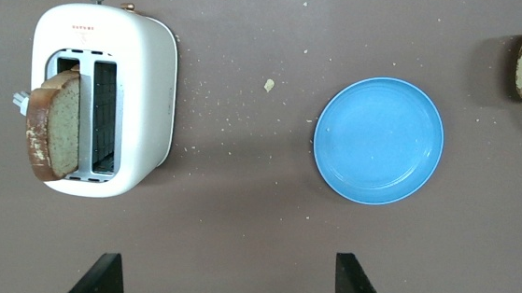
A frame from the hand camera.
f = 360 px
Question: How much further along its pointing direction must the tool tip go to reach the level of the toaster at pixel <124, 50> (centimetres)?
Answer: About 23.9cm

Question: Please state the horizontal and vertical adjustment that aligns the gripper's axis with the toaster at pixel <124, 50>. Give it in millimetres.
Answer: Left: 130mm, up: 122mm

